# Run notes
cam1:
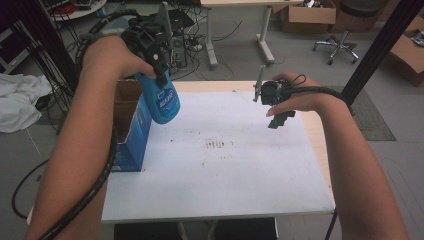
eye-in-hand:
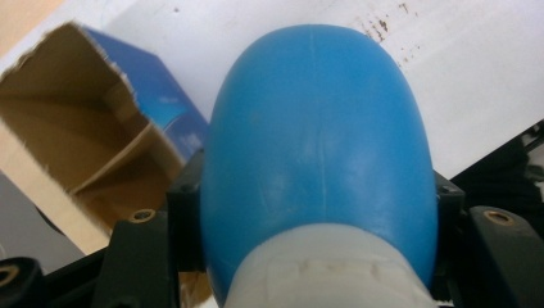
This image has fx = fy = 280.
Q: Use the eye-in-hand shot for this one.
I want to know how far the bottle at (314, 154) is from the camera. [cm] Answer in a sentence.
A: Along the camera's viewing axis, the bottle at (314, 154) is 6.5 centimetres out.
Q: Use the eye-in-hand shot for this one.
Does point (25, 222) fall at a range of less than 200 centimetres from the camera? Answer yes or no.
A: yes
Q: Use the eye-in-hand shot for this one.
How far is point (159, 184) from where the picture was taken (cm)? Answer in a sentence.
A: From the lens, point (159, 184) is about 36.3 centimetres away.
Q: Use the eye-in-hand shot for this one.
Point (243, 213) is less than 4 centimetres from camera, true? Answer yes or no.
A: no
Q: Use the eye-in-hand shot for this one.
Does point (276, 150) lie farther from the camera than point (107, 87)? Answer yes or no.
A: no
